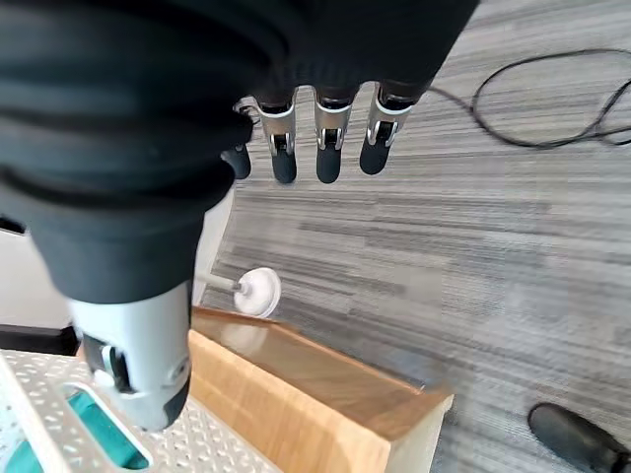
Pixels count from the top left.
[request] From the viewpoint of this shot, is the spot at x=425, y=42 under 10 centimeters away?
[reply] yes
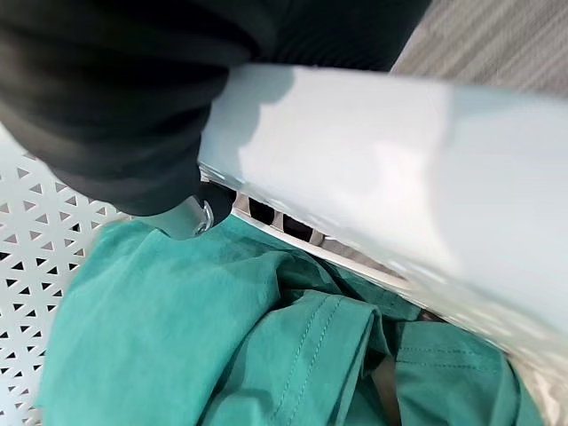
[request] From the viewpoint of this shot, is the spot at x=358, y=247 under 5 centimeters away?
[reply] no
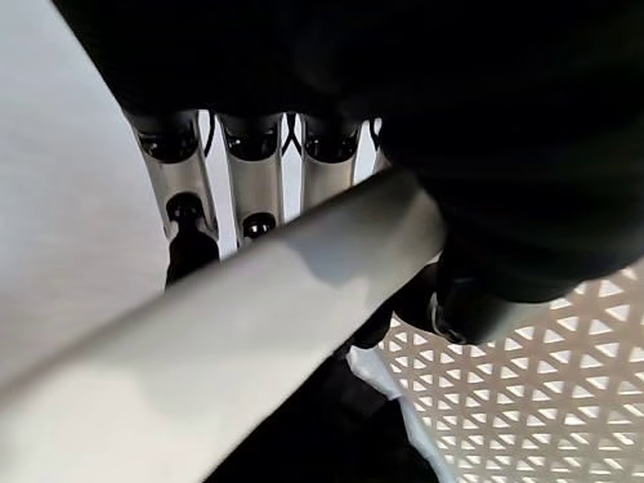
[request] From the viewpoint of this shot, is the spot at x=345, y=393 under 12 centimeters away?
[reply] yes
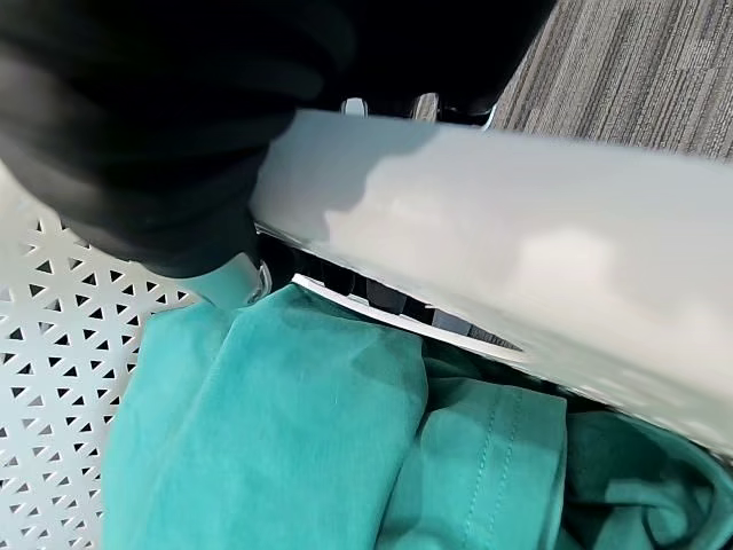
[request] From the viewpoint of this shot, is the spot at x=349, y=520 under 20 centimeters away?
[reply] yes
